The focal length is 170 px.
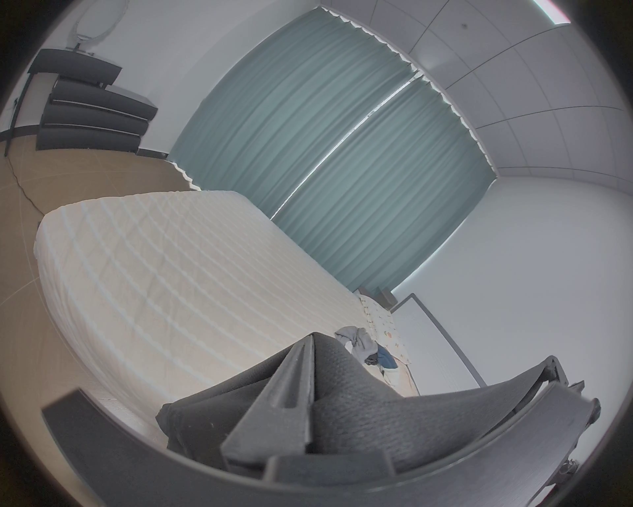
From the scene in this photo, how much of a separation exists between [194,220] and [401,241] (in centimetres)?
194.8

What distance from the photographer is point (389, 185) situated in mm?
1657

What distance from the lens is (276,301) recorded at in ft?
2.384

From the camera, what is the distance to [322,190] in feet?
5.586

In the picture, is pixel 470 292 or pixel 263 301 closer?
pixel 263 301

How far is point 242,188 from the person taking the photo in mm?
1708

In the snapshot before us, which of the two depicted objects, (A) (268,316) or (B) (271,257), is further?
(B) (271,257)

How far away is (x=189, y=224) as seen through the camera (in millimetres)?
629

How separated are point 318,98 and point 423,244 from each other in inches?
79.10

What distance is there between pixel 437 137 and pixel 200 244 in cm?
239.4

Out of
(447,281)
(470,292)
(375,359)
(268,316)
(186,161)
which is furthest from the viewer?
(186,161)

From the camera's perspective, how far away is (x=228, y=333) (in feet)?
1.428

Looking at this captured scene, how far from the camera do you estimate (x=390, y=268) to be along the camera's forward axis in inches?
77.67

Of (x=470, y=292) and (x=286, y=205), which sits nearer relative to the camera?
(x=470, y=292)

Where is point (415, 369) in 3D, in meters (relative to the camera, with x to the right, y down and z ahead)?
(0.789, 0.915, 1.063)

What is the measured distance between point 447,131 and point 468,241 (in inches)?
50.96

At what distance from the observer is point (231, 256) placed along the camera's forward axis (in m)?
0.716

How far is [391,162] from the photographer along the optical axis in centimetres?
158.0

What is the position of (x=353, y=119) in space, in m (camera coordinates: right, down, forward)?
(0.386, -1.364, 1.458)

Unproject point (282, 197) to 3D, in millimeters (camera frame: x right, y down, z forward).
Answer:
(-352, -580, 1736)

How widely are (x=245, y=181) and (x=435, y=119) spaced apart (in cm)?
227.3

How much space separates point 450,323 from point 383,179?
150.7cm

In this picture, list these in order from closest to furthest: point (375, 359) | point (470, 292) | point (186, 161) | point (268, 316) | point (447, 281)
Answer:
point (268, 316), point (375, 359), point (470, 292), point (447, 281), point (186, 161)
